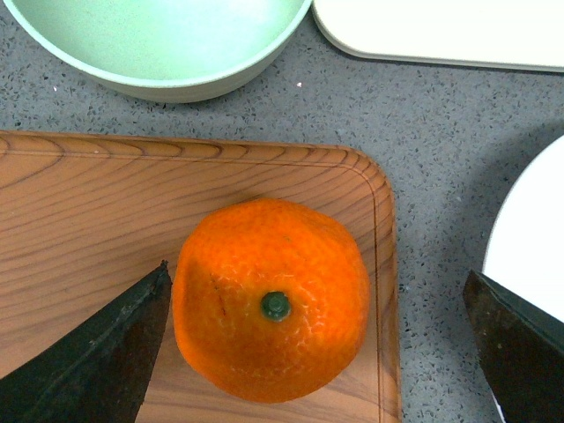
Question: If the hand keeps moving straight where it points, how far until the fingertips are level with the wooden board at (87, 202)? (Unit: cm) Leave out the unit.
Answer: 7.2

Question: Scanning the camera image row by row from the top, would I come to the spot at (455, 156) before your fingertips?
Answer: yes

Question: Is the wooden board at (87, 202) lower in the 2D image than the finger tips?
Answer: no

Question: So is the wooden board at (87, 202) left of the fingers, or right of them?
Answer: left

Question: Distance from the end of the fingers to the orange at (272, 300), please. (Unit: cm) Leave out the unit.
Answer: 1.4

